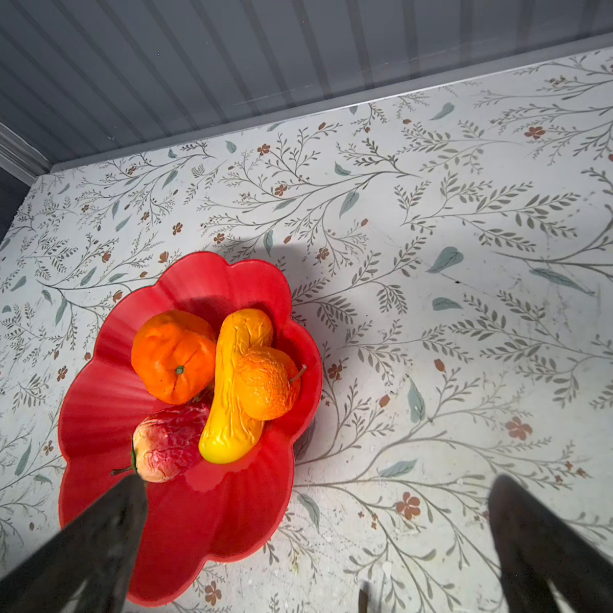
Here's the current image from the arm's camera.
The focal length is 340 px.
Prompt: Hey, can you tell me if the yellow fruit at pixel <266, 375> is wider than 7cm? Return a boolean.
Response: False

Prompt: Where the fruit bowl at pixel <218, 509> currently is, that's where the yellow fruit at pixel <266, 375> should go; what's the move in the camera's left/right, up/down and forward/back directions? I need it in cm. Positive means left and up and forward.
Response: 4.0, -10.1, 1.9

